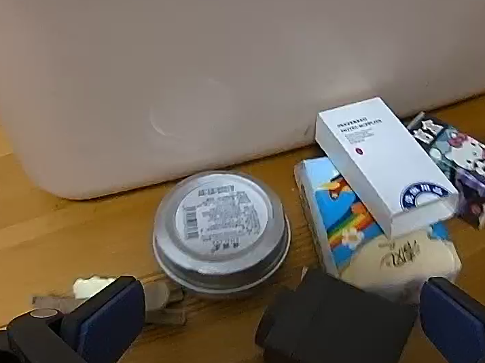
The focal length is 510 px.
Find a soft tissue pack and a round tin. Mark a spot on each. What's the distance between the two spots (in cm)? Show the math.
Soft tissue pack: pixel (338, 220), depth ≈ 18.9 cm
Round tin: pixel (219, 231), depth ≈ 18.5 cm
Offset across the image ≈ 4.4 cm
Depth offset = 18.9 - 18.5 = 0.4 cm
Straight-line distance = sqrt(offset across the image^2 + depth offset^2) = sqrt(4.4^2 + 0.4^2) = 4.4 cm
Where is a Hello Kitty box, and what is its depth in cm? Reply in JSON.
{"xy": [472, 171], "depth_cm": 20.6}
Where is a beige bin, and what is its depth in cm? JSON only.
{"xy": [244, 25], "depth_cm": 16.6}
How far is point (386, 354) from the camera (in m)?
0.14
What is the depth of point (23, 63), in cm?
14.6
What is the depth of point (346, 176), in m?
0.20
